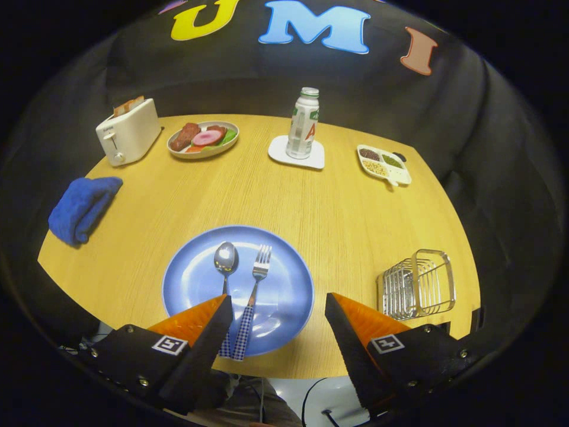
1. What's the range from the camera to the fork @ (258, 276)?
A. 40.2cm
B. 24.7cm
B. 24.7cm
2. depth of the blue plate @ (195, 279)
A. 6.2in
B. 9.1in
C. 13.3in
B. 9.1in
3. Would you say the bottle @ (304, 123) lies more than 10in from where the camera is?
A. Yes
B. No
A. Yes
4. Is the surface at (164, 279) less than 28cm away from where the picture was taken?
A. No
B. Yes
B. Yes
